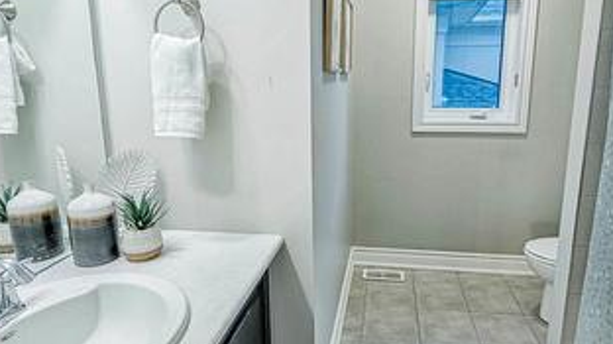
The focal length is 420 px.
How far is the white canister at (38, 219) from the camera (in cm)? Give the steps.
Opposite edges: (35, 187), (35, 262)
Real span ≈ 20.4 cm
Span in the image = 262 - 187 = 75 px
Distance = focal length * real span / span in the image = 420 * 20.4 / 75 = 114.2 cm
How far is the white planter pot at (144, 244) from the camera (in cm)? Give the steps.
Opposite edges: (120, 244), (163, 244)
Real span ≈ 12.4 cm
Span in the image = 163 - 120 = 43 px
Distance = focal length * real span / span in the image = 420 * 12.4 / 43 = 121.1 cm
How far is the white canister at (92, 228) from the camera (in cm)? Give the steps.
Opposite edges: (88, 190), (94, 267)
Real span ≈ 21.5 cm
Span in the image = sqrt((94 - 88)^2 + (267 - 190)^2) = 77 px
Distance = focal length * real span / span in the image = 420 * 21.5 / 77 = 117.3 cm
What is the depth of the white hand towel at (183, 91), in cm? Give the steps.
Opposite edges: (179, 36), (179, 138)
Real span ≈ 30.1 cm
Span in the image = 138 - 36 = 102 px
Distance = focal length * real span / span in the image = 420 * 30.1 / 102 = 123.9 cm
